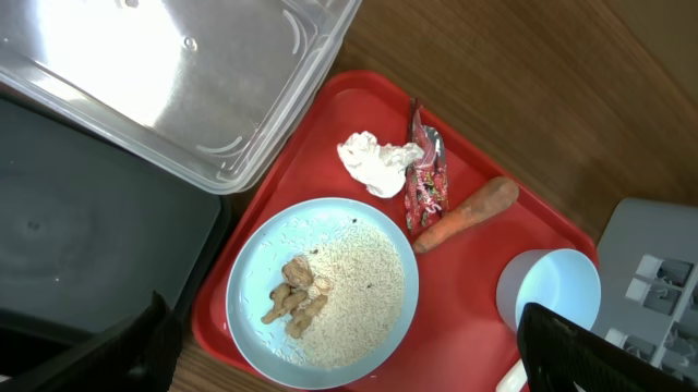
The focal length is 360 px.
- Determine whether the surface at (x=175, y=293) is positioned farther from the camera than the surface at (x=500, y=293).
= no
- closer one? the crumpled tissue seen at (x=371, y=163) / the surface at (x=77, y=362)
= surface at (x=77, y=362)
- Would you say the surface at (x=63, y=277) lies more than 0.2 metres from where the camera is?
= yes
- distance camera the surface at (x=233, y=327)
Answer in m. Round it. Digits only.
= 0.31
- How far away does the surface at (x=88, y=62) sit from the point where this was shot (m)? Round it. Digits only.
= 0.28
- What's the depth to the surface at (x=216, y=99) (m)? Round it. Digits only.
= 0.31
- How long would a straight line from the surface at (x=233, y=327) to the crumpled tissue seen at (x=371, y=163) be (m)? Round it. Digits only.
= 0.19
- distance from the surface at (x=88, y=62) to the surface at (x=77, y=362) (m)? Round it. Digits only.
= 0.30
